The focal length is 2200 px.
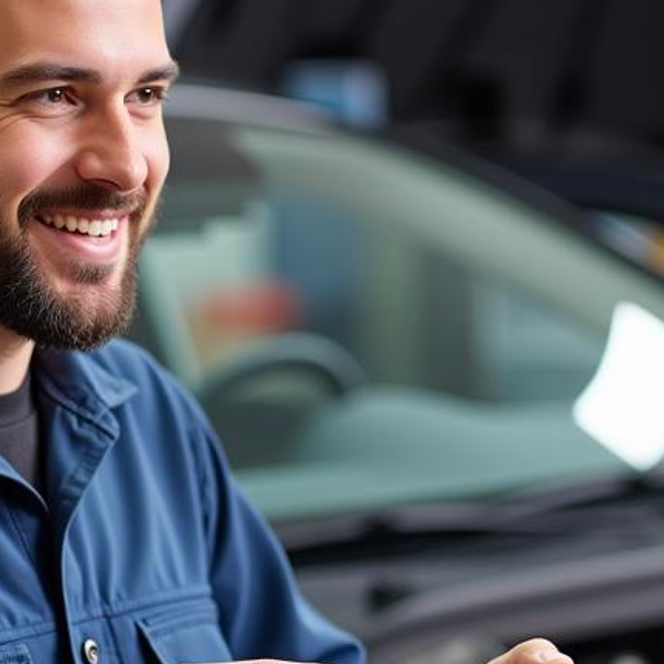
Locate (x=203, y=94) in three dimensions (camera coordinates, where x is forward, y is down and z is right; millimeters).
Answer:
(3244, -346, -189)

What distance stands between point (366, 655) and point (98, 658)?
25.0 inches

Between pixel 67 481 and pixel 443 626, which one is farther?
pixel 443 626

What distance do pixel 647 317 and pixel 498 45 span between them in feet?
3.84

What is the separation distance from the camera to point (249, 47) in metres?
3.86

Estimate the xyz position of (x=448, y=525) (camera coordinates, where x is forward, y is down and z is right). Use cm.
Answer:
(275, 24, 15)

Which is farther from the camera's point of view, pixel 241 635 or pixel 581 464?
pixel 581 464

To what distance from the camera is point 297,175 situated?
318 centimetres

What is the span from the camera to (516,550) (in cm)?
272

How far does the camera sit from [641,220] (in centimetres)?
396

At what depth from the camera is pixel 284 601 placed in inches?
77.5

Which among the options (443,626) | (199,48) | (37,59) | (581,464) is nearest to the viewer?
(37,59)

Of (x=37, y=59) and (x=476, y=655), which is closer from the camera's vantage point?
(x=37, y=59)

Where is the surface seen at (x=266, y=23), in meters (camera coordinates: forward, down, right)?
(3.85, -0.53, -0.11)

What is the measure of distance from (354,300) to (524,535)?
1.97 metres

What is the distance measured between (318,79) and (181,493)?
3.29 meters

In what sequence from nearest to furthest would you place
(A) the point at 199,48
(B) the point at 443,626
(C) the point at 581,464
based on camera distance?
(B) the point at 443,626
(C) the point at 581,464
(A) the point at 199,48

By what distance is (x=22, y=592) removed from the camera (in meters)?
1.67

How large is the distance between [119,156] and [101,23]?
0.10m

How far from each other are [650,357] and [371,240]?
0.48m

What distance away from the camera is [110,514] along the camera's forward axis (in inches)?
70.8

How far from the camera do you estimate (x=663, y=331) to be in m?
3.27

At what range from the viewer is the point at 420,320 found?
15.5 ft
